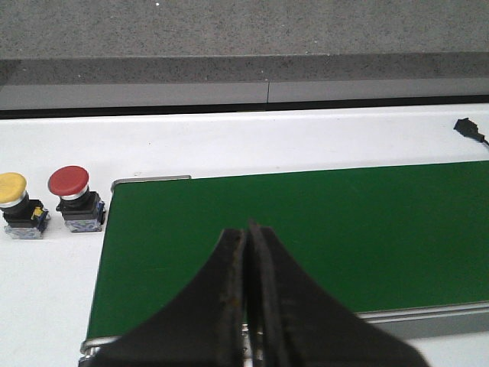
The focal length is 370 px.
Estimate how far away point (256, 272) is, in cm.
9.9
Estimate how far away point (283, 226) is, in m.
0.349
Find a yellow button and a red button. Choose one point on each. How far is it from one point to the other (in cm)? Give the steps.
Yellow button: at (12, 183), depth ≈ 36.6 cm
Red button: at (69, 180), depth ≈ 37.1 cm
Offset in the image plane ≈ 5.2 cm
Depth offset = 37.1 - 36.6 = 0.5 cm
Total distance = √(offset in the image plane² + depth offset²) = √(5.2² + 0.5²) = 5.2 cm
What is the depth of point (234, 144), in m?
0.520
